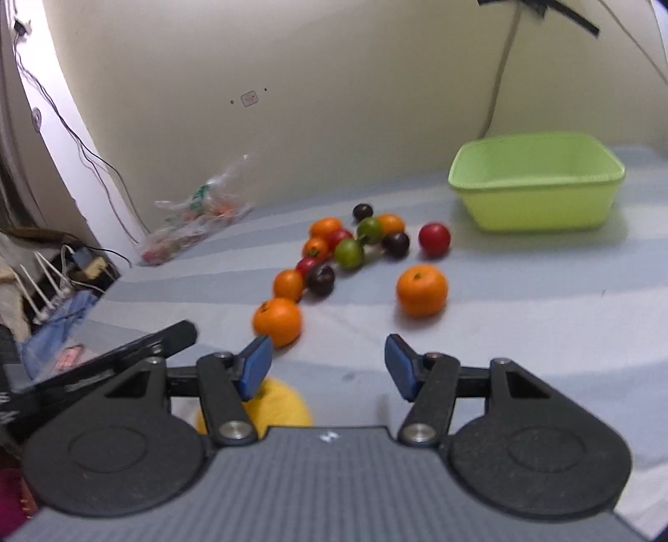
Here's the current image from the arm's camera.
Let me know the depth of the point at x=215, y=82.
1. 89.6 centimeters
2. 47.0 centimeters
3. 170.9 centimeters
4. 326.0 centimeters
2. 47.0 centimeters
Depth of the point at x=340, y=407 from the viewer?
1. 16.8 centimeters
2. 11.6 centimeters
1. 16.8 centimeters
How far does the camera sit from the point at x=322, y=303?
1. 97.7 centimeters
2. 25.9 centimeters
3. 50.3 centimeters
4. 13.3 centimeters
2. 25.9 centimeters
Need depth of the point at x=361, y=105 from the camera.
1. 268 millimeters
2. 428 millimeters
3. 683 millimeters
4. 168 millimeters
2. 428 millimeters
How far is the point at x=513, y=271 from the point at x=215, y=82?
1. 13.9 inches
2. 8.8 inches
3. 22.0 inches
3. 22.0 inches
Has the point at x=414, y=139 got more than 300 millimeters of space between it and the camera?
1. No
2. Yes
2. Yes
